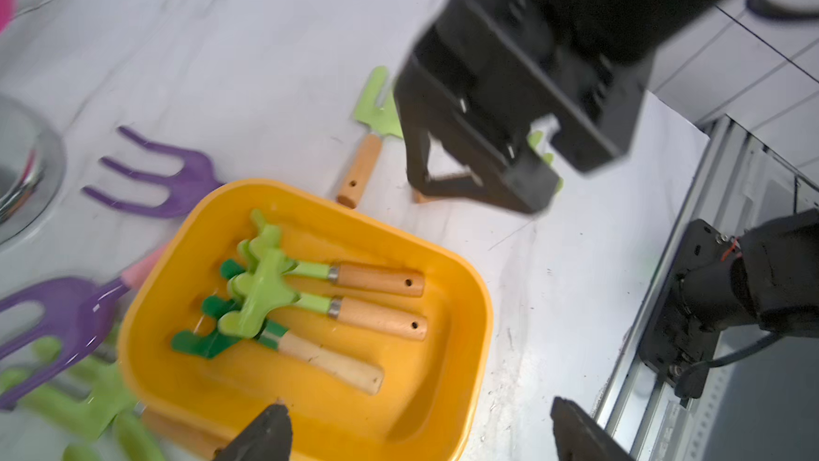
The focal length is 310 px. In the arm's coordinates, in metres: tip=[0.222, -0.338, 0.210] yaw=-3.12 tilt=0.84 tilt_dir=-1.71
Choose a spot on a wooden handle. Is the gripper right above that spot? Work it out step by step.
Wooden handle: pixel (362, 314)
Spot straight below the gripper: (376, 382)
Error right in the image ~ -0.013 m
Error up in the image ~ 0.050 m
Image right, in the arm's axes = (cos(yaw), sin(yaw)) = (cos(-3.12), sin(-3.12)) = (-1.000, -0.022)
Image up, in the arm's axes = (-sin(yaw), cos(yaw)) = (0.022, -1.000)
Move = error right * image right + error up * image up = -0.013 * (-1.000, -0.022) + 0.050 * (0.022, -1.000) = (0.014, -0.050) m
Goal = tip + move = (0.222, -0.338) + (0.014, -0.050) = (0.236, -0.388) m
Length of the move = sqrt(0.014**2 + (-0.050)**2) = 0.052 m
Lined up (within 0.02 m)? 0.052 >= 0.02, so no
